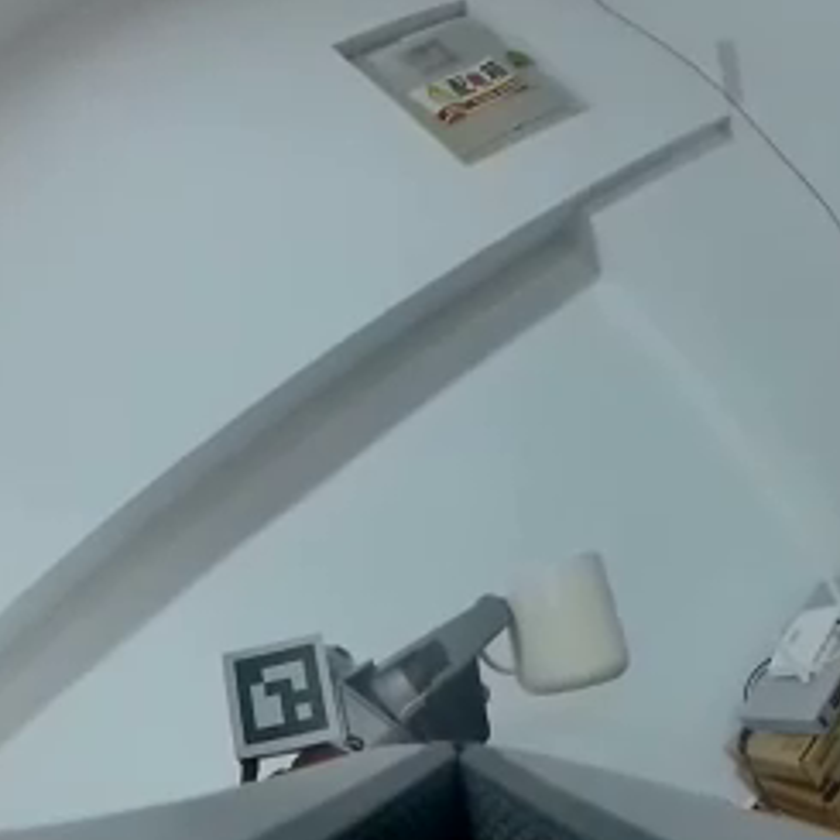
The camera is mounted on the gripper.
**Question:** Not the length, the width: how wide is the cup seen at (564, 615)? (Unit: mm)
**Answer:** About 74 mm across.

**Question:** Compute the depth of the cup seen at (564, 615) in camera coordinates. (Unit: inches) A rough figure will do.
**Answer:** That's 14 in.

